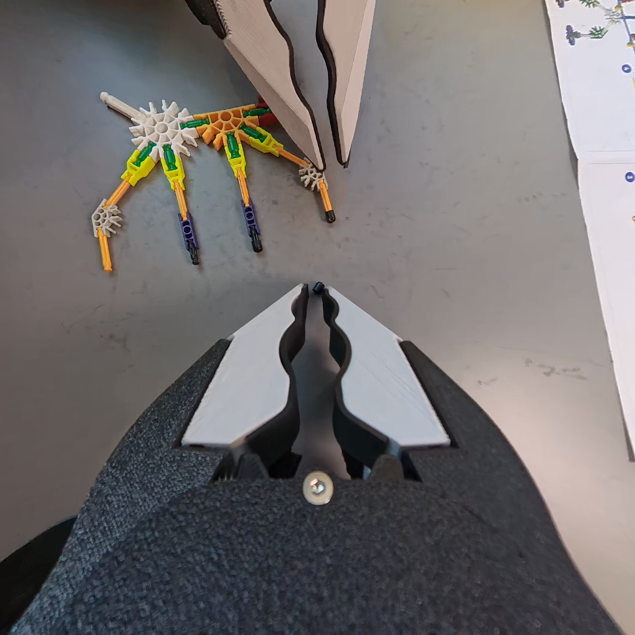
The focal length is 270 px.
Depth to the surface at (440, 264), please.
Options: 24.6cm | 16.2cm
16.2cm

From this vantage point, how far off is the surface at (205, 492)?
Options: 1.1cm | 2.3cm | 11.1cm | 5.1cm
5.1cm

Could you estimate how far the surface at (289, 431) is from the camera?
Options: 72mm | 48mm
72mm

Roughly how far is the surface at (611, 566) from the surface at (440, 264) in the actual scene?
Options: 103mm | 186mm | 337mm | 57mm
186mm

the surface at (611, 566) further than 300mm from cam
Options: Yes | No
No

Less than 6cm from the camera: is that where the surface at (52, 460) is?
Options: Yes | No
No

